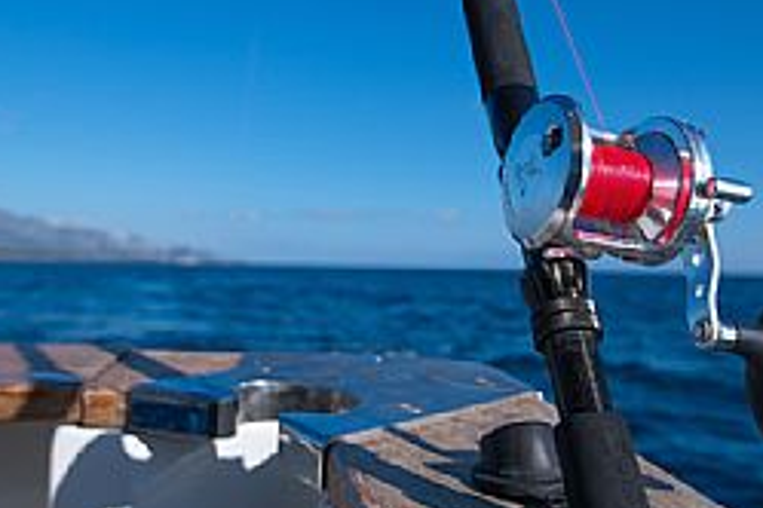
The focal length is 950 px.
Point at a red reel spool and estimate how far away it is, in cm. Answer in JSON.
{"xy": [617, 185], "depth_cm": 35.1}
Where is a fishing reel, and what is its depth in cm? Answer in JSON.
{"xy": [654, 231], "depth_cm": 36.7}
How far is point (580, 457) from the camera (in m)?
0.374
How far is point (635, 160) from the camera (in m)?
0.356
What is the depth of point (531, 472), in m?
0.466
